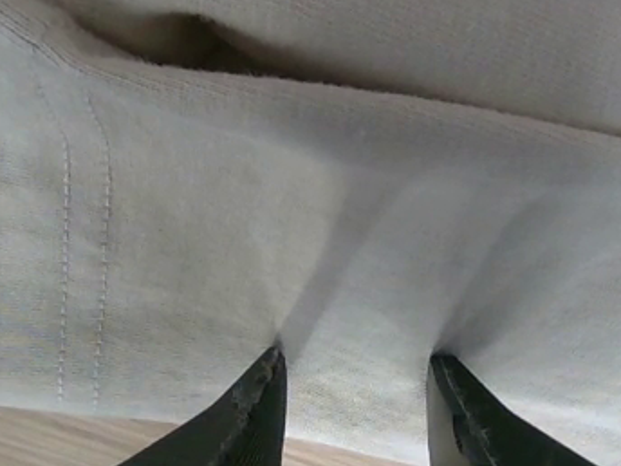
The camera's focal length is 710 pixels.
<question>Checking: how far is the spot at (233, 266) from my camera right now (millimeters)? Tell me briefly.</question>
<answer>136 mm.</answer>
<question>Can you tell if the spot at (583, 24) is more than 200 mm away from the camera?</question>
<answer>No.</answer>
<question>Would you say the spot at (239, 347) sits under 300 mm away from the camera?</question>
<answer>Yes.</answer>
